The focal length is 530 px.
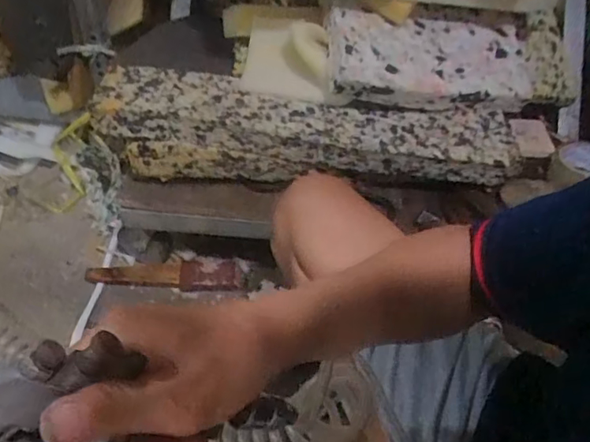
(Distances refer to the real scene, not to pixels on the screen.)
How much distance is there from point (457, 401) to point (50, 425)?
410 mm

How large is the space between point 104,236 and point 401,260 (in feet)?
2.706

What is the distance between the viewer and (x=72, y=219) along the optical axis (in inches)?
43.00

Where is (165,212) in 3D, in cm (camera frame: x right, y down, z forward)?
(-20.9, -1.3, 85.7)

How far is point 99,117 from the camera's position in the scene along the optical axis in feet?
2.685

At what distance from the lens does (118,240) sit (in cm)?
102.6

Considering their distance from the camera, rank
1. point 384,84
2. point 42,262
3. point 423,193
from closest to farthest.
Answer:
point 384,84 → point 423,193 → point 42,262

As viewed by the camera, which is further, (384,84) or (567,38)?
(567,38)

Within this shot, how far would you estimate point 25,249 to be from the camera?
1007 millimetres

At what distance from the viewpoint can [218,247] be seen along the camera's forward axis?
1008 millimetres

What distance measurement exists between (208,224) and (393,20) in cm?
45.6

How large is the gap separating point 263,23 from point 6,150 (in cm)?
65.3

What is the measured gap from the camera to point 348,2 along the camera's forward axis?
839mm

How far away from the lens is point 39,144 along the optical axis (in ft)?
3.805

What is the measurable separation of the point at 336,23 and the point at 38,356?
0.757 meters

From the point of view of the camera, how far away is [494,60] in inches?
35.11

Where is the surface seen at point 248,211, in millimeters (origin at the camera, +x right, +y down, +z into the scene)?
(-77, -16, 872)

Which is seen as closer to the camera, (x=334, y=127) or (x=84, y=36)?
(x=334, y=127)

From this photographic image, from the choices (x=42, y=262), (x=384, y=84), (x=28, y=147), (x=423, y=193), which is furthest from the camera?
(x=28, y=147)

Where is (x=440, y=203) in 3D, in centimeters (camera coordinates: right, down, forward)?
(24.9, -3.0, 91.0)

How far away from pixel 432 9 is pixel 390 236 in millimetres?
459

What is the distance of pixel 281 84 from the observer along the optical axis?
2.786 ft

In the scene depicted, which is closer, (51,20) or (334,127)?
(334,127)
